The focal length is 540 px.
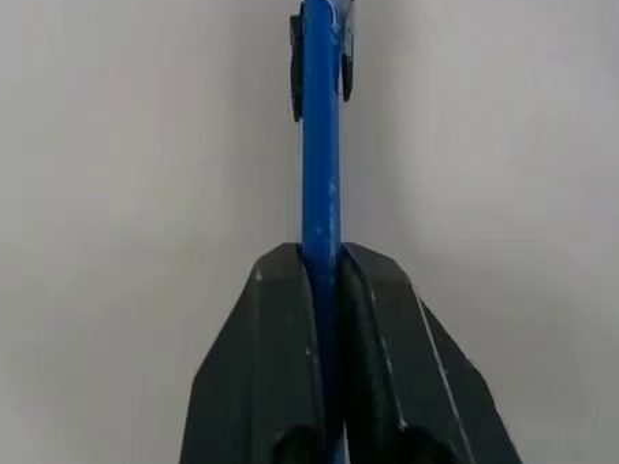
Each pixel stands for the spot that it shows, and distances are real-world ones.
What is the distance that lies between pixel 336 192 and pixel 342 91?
1.01 inches

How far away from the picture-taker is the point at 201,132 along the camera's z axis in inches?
4.26

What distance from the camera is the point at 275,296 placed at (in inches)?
2.85

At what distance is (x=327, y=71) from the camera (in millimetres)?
92

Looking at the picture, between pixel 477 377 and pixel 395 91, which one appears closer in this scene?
pixel 477 377

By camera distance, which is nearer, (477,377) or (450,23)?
(477,377)

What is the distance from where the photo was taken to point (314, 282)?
0.085 meters

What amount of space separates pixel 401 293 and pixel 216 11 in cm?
7.3

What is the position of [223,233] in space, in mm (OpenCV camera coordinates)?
(-17, 0, 106)

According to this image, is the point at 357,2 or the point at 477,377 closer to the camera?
the point at 477,377

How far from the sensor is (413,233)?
10.5 cm

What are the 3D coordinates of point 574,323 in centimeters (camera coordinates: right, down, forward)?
(4.8, 1.7, 9.9)

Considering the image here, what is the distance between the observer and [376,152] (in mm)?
107

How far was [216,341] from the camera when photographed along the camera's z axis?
6.9 cm

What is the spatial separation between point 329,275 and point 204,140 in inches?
1.66

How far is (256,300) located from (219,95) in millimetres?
54

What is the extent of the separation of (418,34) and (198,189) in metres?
0.054

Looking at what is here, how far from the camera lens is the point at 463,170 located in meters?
0.105

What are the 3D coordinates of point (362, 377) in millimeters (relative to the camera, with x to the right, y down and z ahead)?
(7, 18, 69)

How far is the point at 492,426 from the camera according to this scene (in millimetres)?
62

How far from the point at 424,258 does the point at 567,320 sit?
28 millimetres
